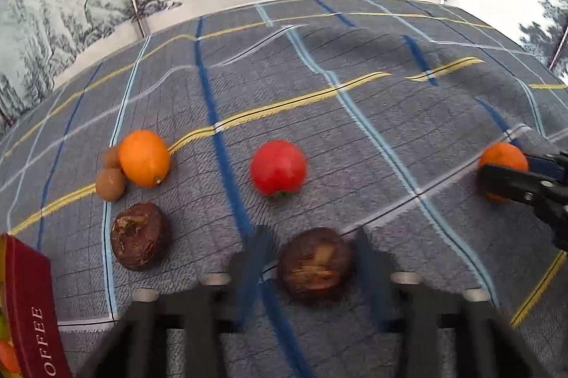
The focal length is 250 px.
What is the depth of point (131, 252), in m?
0.10
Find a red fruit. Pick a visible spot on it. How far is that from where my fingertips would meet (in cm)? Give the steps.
Where the fingertips would meet: at (311, 233), depth ≈ 13.1 cm
Red fruit: at (278, 168), depth ≈ 13.2 cm
Ahead = object depth - fingertip depth = 13.2 - 13.1 = 0.1 cm
Right of the fingertips ≈ -1.8 cm
Down from the fingertips ≈ -3.6 cm
Total distance = sqrt(ahead^2 + right^2 + down^2) = sqrt(0.1^2 + (-1.8)^2 + (-3.6)^2) = 4.0 cm
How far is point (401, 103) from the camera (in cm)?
19.6
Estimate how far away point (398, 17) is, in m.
0.34
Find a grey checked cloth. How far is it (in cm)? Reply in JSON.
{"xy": [392, 106], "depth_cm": 19.4}
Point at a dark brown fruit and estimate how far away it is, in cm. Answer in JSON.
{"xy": [313, 270], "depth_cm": 9.7}
